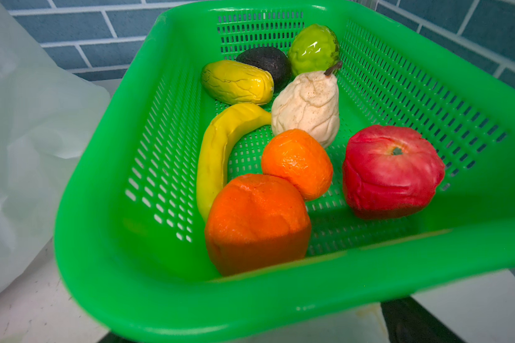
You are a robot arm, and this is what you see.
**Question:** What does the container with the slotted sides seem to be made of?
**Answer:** It seems to be made of plastic.

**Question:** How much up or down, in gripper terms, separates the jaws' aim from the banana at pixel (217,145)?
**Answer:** 0.7 inches up

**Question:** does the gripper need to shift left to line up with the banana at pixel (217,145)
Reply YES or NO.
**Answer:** YES

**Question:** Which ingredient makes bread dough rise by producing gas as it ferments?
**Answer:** Yeast

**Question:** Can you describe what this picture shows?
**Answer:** A green basket holding a banana, two orange fruits, a red fruit and several other fruit-like items sits in front of a blue tiled wall.

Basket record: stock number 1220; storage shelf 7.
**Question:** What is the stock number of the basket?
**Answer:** 1220

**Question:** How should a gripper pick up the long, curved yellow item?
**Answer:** Gently, around its middle.

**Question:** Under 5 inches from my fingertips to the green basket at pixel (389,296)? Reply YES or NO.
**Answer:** YES

